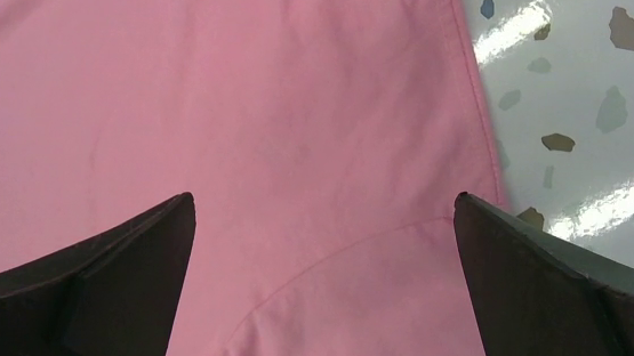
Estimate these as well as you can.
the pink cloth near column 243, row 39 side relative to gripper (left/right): left
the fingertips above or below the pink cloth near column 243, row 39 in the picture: below
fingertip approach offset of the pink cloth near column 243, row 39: 13.8 cm
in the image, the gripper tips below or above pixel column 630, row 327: above
